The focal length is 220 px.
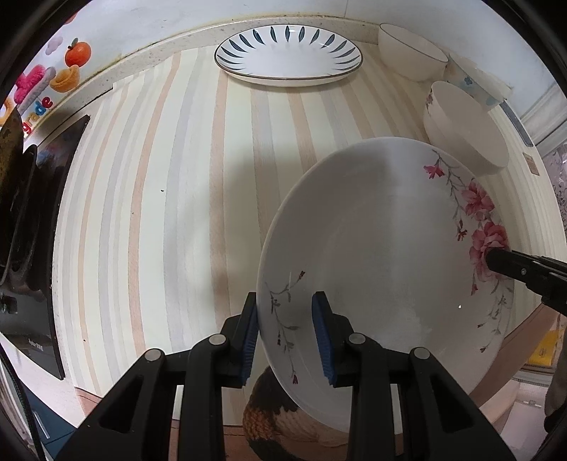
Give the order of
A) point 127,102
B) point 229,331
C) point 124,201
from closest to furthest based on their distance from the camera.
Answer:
point 229,331 → point 124,201 → point 127,102

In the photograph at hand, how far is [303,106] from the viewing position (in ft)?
0.68

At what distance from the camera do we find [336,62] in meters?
0.23

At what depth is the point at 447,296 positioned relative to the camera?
0.14m

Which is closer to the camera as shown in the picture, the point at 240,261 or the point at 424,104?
the point at 240,261

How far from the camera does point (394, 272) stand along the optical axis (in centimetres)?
14.9

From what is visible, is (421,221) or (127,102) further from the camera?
(127,102)

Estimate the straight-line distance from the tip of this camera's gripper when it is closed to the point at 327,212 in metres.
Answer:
0.06

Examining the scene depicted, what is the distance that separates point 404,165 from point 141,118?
0.30 metres

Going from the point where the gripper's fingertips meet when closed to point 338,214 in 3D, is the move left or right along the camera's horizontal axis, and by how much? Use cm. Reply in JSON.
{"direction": "right", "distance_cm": 3.5}

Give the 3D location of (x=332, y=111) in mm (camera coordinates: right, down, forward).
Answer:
(52, -143, 206)

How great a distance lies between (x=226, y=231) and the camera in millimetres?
178

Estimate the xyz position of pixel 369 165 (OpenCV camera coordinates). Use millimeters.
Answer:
(54, -49, 128)

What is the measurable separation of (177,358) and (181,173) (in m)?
0.17

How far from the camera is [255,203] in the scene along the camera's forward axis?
183 mm

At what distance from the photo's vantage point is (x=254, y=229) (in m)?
0.18

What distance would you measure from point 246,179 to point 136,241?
0.399ft

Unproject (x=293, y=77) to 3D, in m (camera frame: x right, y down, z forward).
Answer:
(0.010, -0.194, 0.204)

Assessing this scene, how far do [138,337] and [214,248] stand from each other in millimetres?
117

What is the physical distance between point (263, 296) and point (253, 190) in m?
0.11

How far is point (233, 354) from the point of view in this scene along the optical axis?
7.2 cm

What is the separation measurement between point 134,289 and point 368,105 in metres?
0.32

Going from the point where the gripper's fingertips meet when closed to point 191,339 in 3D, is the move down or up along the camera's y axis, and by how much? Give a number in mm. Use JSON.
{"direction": "down", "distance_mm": 48}

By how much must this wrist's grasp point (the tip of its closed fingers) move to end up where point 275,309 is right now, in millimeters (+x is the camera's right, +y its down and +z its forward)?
(-5, 1, -19)

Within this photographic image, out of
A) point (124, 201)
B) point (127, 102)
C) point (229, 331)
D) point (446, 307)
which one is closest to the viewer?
point (229, 331)

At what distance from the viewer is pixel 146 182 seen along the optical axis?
18.6 cm

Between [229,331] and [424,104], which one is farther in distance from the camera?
[424,104]
